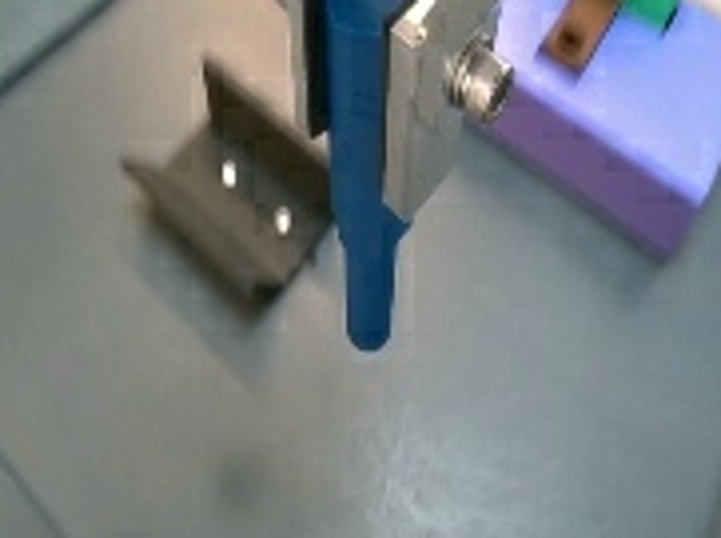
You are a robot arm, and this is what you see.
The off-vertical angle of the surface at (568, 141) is 1 degree.
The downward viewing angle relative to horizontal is 56 degrees.
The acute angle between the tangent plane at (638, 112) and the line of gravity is 89 degrees.
